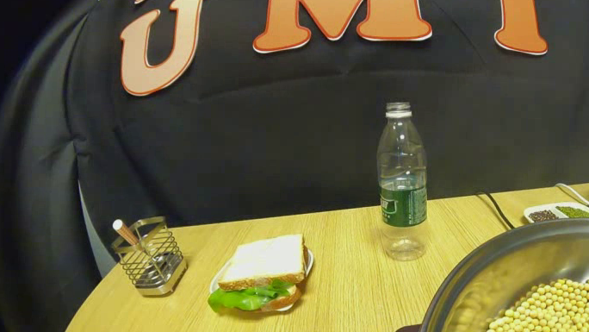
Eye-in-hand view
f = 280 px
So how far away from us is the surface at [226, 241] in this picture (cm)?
48.2 centimeters
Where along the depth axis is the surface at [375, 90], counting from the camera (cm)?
51.6 centimeters
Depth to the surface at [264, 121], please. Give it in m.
0.584 meters
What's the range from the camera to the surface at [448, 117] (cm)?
49.7 centimeters
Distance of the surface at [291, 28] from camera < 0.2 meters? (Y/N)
N
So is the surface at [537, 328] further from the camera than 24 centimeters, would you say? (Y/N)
N
